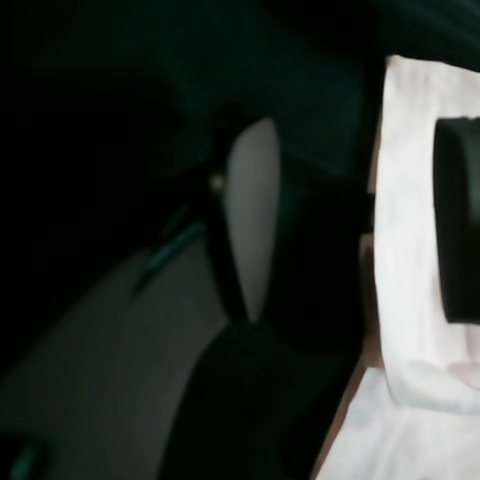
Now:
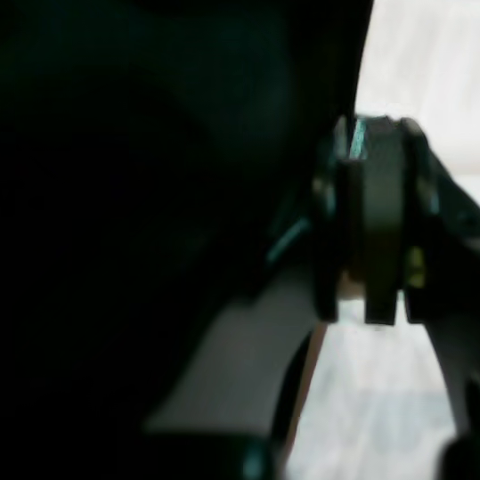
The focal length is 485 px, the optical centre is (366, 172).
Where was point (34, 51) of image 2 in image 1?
[165, 45]
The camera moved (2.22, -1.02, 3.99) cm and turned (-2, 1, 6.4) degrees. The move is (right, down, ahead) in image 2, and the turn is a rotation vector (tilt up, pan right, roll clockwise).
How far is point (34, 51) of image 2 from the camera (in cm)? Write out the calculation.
Same point in image 1: (165, 45)
Lens distortion: small
Without the rotation = (165, 45) rotated by (2, -1, -6.4) degrees = (139, 50)
Shift in x = 139 - 34 = 105 px
Pixels from centre = 139 - 366 = -227 px
Depth = (focal length * move right - pixels from centre * move ahead) / shift = (485 * 2.22 - (-227) * 3.99) / 105 = (1076.7 - (-905.73)) / 105 = 1982.43 / 105 = 18.9 cm
